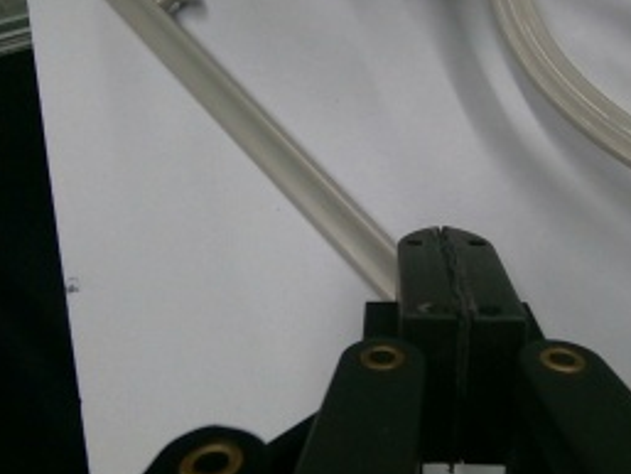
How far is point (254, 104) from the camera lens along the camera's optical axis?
16.6 cm

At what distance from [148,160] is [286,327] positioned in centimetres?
7.4

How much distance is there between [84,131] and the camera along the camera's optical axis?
179 millimetres

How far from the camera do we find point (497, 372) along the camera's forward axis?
2.84 inches

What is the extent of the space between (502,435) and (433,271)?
2.7 centimetres

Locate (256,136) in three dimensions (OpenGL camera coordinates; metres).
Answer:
(-0.016, 0.029, -0.155)

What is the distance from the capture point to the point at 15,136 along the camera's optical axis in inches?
10.33

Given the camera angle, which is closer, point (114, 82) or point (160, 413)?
point (160, 413)

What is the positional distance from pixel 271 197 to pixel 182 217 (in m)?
0.025

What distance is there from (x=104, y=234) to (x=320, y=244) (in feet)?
0.219

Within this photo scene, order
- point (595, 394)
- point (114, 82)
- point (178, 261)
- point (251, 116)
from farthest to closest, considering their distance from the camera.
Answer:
point (114, 82)
point (251, 116)
point (178, 261)
point (595, 394)

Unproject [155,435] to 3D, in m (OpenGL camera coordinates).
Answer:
(-0.032, -0.041, -0.115)

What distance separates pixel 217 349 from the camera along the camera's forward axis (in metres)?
0.122

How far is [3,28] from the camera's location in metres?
1.177

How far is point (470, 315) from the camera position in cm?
7.2

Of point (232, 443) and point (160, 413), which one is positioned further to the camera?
point (160, 413)

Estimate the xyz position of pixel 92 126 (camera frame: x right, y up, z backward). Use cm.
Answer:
(-6.9, 3.5, -17.9)

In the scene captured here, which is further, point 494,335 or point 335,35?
point 335,35

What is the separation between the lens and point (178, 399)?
4.62 inches

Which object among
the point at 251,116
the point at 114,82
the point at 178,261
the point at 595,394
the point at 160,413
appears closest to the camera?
the point at 595,394

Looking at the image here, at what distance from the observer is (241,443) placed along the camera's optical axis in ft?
0.205

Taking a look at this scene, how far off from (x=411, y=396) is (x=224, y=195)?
97 mm
